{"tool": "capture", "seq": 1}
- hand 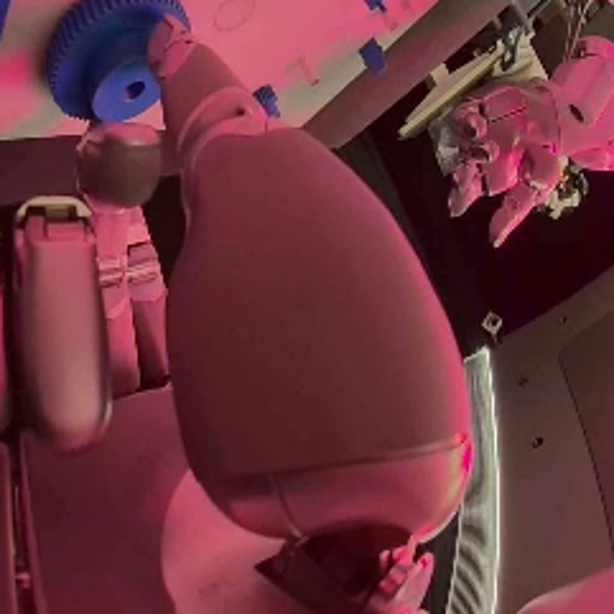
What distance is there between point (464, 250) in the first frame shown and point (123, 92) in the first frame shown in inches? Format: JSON {"answer_in": 113.2}
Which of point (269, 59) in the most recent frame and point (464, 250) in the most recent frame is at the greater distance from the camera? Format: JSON {"answer": "point (464, 250) in the most recent frame"}
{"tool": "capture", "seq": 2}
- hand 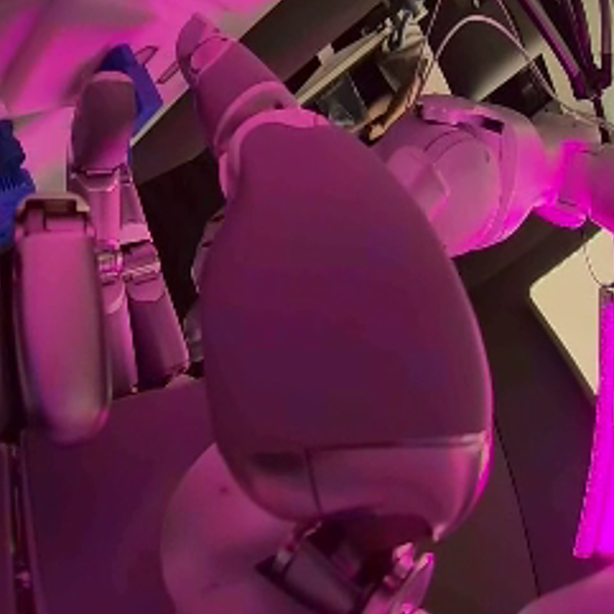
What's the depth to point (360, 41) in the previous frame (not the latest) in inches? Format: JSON {"answer_in": 10.3}
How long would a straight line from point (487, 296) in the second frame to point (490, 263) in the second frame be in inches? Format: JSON {"answer_in": 12.5}
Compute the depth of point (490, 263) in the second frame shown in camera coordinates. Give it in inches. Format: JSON {"answer_in": 110.8}
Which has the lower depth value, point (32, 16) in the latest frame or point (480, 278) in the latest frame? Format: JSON {"answer": "point (32, 16) in the latest frame"}
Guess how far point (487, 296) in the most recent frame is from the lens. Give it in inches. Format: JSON {"answer_in": 103.4}
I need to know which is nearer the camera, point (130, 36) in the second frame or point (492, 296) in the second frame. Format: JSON {"answer": "point (130, 36) in the second frame"}
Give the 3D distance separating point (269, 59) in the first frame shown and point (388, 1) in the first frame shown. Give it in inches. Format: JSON {"answer_in": 4.4}
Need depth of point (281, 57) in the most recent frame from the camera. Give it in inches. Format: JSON {"answer_in": 14.0}
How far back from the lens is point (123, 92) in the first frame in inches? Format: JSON {"answer_in": 3.9}
